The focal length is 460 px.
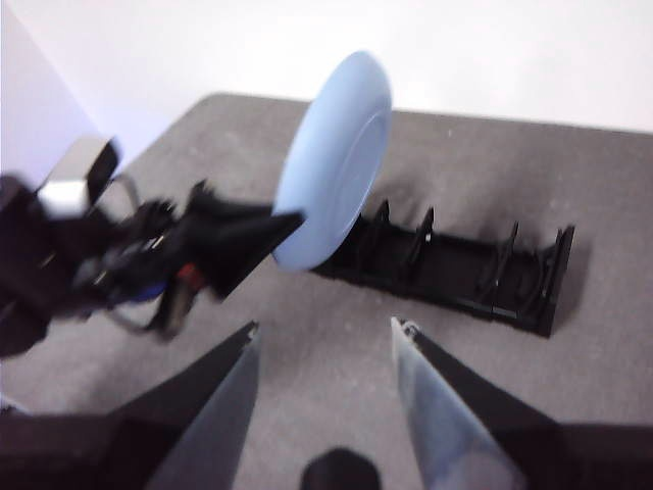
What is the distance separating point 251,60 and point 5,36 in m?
0.791

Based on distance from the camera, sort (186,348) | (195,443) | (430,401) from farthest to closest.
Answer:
(186,348)
(430,401)
(195,443)

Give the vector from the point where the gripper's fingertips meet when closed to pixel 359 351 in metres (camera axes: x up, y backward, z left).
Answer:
(-0.110, -0.470, -0.031)

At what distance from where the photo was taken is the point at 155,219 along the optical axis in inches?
14.82

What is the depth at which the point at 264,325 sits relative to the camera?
65.3 centimetres

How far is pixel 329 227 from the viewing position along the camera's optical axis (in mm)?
431

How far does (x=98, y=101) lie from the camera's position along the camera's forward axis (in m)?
1.455

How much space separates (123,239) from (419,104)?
68.4 centimetres

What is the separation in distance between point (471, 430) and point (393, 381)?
0.496 metres

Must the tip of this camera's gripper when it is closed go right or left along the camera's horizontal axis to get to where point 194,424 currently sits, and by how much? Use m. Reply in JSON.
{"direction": "left", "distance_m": 0.025}

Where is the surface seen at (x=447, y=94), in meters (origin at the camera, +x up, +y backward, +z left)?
(0.277, -0.855, -0.209)

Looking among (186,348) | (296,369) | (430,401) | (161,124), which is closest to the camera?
(430,401)

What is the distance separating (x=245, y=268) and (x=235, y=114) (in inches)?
29.61

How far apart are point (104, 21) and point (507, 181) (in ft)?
3.457

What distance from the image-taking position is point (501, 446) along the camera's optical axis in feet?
0.237

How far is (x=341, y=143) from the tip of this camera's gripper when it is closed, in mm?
280

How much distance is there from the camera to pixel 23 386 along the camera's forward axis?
677 millimetres

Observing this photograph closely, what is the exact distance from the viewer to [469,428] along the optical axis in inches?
3.26

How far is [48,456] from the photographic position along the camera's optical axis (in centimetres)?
5.1

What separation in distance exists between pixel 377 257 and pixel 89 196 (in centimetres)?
41.7

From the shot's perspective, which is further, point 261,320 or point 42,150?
point 42,150

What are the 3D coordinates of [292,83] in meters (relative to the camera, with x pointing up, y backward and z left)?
(0.353, -1.014, 0.093)

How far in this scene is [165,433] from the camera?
0.224ft

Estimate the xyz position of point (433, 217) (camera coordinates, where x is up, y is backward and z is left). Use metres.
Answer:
(0.037, -0.662, -0.142)

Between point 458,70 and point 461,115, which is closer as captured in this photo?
point 458,70

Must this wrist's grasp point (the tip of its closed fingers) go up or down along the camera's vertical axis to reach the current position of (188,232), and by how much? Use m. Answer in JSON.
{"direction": "up", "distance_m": 0.038}

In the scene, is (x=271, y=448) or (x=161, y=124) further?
(x=161, y=124)
